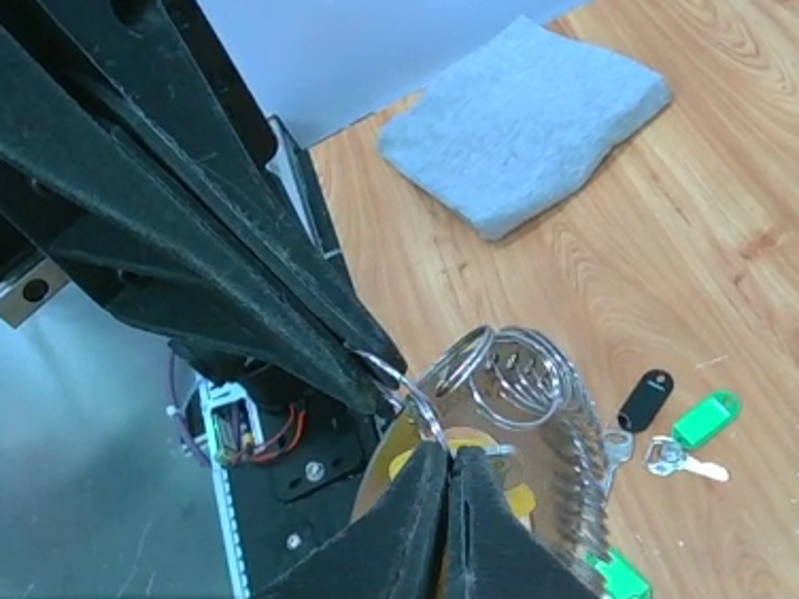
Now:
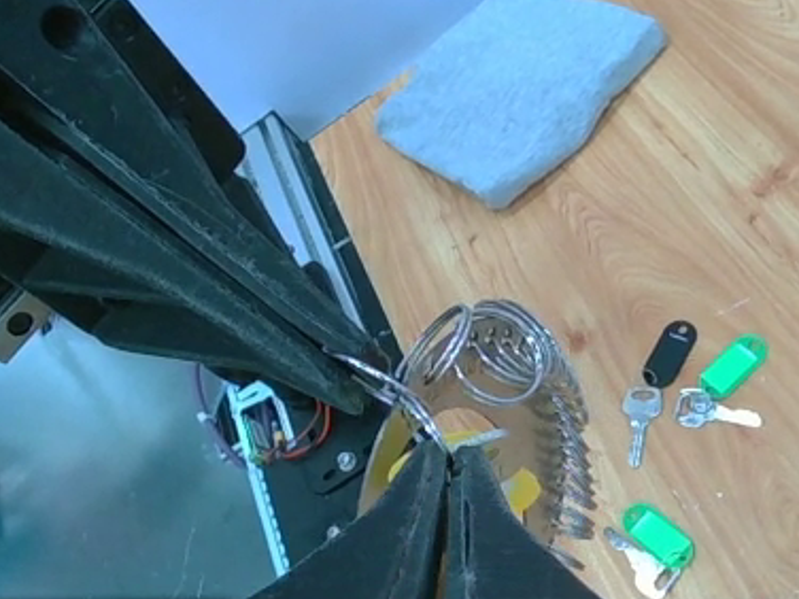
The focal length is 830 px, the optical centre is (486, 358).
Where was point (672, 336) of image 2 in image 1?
[649, 384]
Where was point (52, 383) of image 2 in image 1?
[16, 360]
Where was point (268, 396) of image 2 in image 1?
[241, 397]
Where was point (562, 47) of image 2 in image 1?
[569, 91]
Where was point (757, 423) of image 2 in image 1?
[724, 478]
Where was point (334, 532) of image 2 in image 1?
[297, 538]
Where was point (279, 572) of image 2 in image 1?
[237, 574]
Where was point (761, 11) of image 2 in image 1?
[764, 82]
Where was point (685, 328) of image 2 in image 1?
[662, 377]
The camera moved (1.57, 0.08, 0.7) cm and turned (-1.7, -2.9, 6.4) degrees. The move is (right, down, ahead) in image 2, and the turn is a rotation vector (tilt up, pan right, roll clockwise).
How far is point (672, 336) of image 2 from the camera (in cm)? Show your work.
In image 1: (649, 384)
Lens distortion: small
Without the rotation = (649, 384) rotated by (1.7, 2.9, -6.4) degrees = (694, 339)
Shift in x = 694 - 672 = 22 px
Pixels from centre = 694 - 486 = 208 px
Depth = (focal length · move right - pixels from centre · move ahead) / shift = (830 · 1.57 - 208 · 0.7) / 22 = (1303.1 - 145.6) / 22 = 1157.5 / 22 = 52.6 cm
